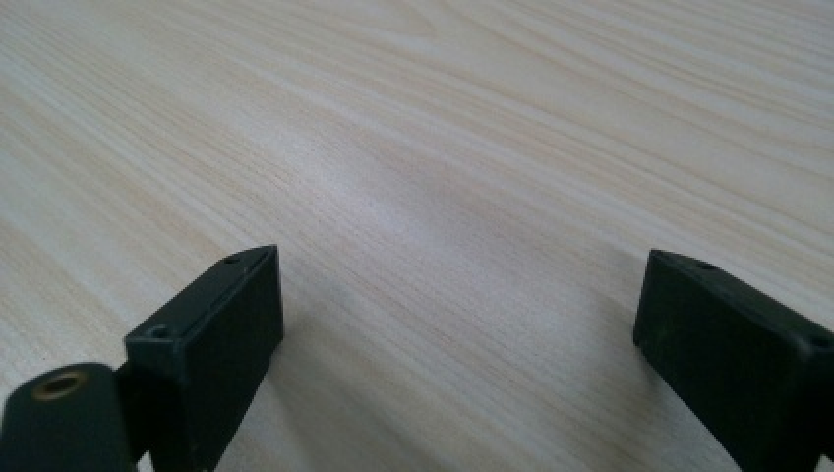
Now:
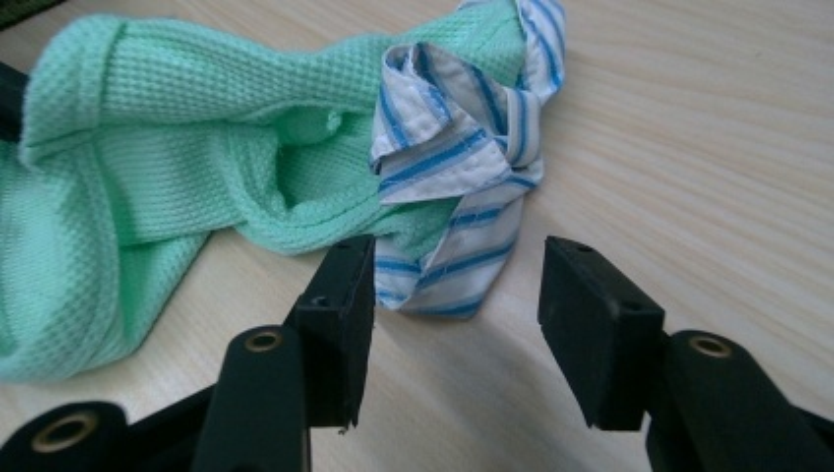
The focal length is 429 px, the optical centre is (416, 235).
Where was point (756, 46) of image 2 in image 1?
out of view
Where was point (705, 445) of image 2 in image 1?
on the gripper
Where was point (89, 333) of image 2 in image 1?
out of view
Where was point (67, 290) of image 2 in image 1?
out of view
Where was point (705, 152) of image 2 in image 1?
out of view
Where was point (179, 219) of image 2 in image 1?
out of view
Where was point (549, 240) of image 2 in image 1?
on the gripper
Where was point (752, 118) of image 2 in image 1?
out of view
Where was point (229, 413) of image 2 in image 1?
on the gripper
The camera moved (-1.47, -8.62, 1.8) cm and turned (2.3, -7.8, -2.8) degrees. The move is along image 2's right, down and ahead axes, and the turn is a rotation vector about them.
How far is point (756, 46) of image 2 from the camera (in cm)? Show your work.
In image 1: out of view, so can't triangulate
Estimated depth ≈ 18.6 cm
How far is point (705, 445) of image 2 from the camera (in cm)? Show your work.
In image 1: it moves with the camera, so can't triangulate
Estimated depth ≈ 5.2 cm
